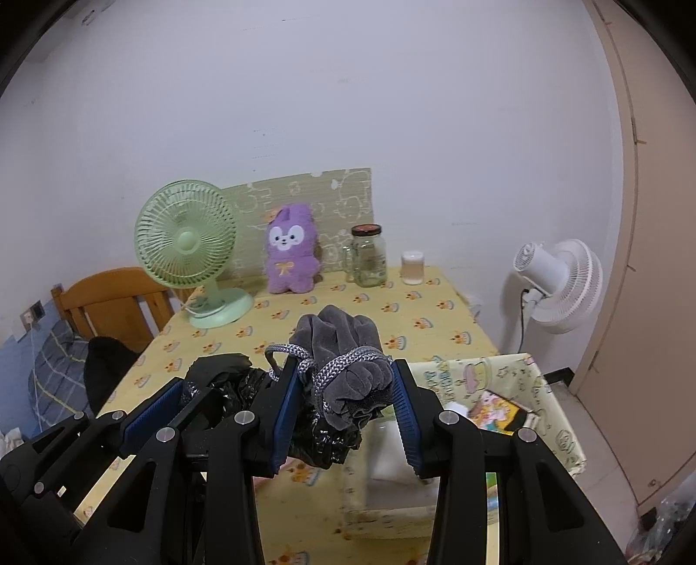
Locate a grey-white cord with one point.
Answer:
(344, 363)

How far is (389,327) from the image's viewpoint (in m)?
0.49

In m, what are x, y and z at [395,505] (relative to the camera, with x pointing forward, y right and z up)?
(0.203, 0.048, -0.201)

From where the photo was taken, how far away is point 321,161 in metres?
0.62

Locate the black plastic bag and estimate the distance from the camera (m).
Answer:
(244,383), 0.142 m

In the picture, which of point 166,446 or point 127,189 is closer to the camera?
point 166,446

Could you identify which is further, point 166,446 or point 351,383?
point 351,383

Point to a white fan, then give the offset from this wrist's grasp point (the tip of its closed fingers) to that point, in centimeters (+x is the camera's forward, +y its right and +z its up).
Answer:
[557, 283], offset (43.5, 57.6, 8.1)

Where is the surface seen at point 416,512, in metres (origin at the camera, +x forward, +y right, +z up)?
(0.127, 0.045, -0.136)

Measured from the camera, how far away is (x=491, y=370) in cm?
24.8

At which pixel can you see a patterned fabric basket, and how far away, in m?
(540,391), 0.202 m

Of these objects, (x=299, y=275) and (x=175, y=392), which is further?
(x=299, y=275)

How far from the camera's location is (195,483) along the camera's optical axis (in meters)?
0.06

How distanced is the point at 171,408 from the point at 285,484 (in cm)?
19.8

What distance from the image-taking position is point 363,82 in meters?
0.51

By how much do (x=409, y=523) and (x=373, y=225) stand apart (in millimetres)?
589

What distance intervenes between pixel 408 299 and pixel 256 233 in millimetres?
441

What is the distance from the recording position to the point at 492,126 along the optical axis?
55.3 centimetres

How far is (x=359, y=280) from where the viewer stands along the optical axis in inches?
25.70

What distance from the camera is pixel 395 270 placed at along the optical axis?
720mm

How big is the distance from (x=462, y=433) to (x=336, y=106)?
71.1cm
